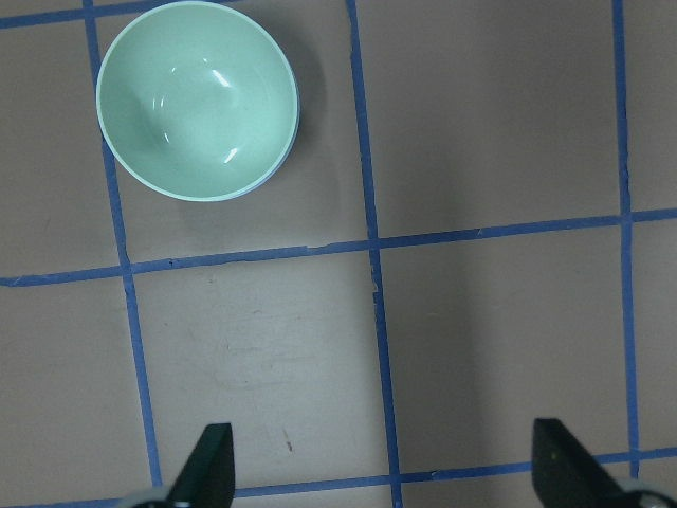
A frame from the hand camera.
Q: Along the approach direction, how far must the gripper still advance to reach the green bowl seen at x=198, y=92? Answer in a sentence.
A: The gripper's remaining advance to be level with the green bowl is 30.6 centimetres.
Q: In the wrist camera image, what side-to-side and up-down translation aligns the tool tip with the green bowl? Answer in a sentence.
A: You point straight at the green bowl after moving 14.5 centimetres to the left and 17.2 centimetres up.
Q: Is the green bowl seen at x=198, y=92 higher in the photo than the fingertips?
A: Yes.
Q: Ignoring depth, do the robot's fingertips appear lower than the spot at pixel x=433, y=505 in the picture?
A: No.
